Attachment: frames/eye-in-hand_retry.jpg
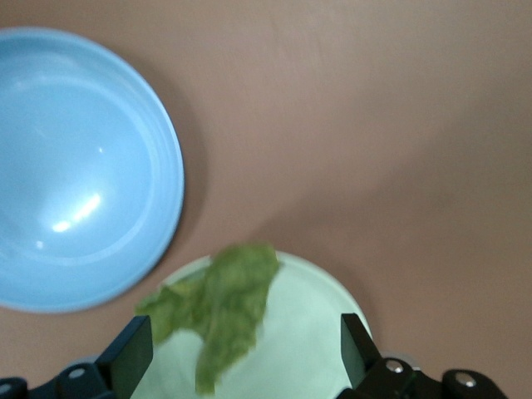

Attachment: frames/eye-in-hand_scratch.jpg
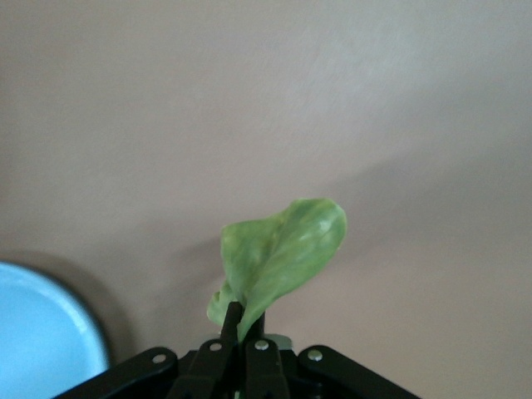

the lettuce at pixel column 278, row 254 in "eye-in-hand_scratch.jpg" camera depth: 14.6 cm
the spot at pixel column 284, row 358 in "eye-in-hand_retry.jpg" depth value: 26.3 cm
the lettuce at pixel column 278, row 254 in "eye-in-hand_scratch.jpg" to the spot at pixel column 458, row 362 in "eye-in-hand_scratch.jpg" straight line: 26.8 cm
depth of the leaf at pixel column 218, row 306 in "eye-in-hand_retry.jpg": 24.2 cm
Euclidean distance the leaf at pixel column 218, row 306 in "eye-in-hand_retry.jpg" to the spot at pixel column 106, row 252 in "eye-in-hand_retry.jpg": 9.7 cm
